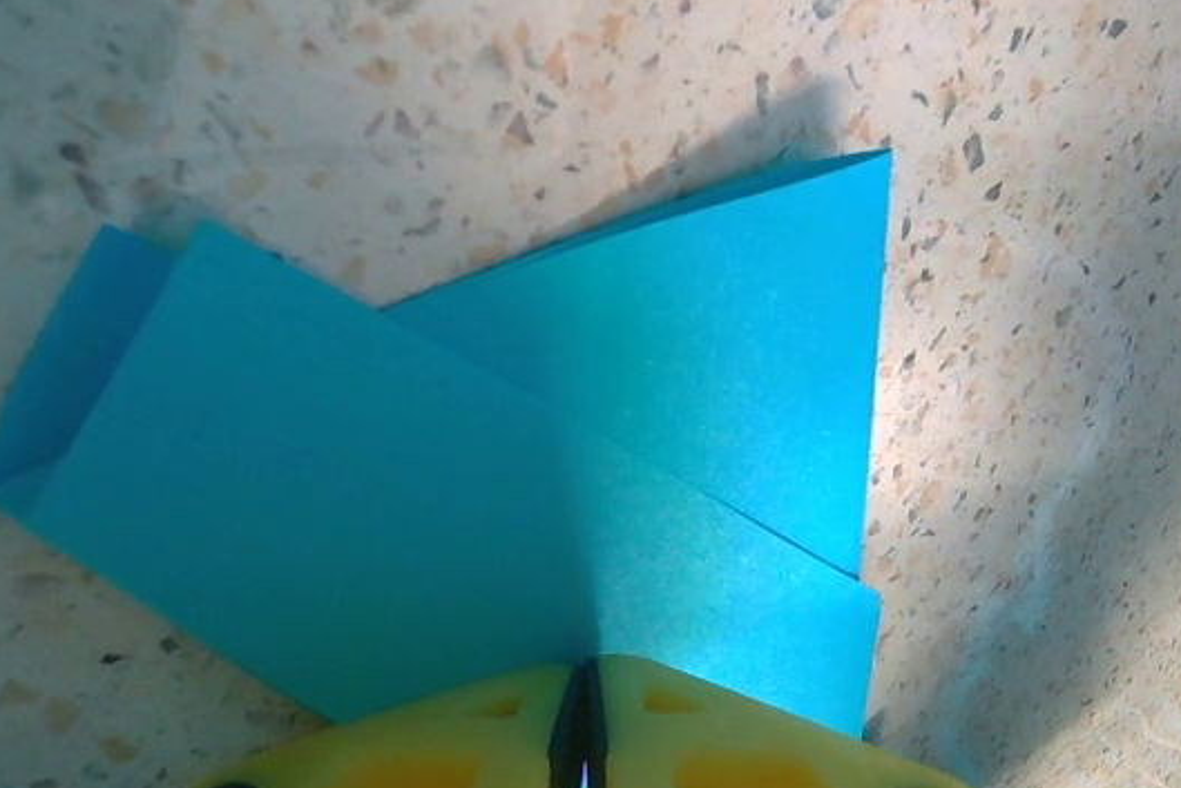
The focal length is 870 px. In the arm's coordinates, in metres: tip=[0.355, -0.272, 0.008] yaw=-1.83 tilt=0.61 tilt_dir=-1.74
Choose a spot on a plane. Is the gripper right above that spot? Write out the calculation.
Plane: at (519, 443)
Going straight down, the gripper lands at: (574, 692)
Gap right in the image ≈ -0.007 m
Gap up in the image ≈ 0.033 m
Image right, in the arm's axes = (cos(yaw), sin(yaw)) = (cos(-1.83), sin(-1.83)) = (-0.256, -0.967)
Image up, in the arm's axes = (-sin(yaw), cos(yaw)) = (0.967, -0.256)
Move = gap right × image right + gap up × image up = -0.007 × (-0.256, -0.967) + 0.033 × (0.967, -0.256) = (0.034, -0.002) m
Target = tip + move = (0.355, -0.272) + (0.034, -0.002) = (0.389, -0.274) m
Length of the move = √(0.034² + (-0.002)²) = 0.034 m
Lined up (within 0.02 m)? 0.034 ≥ 0.02, so no
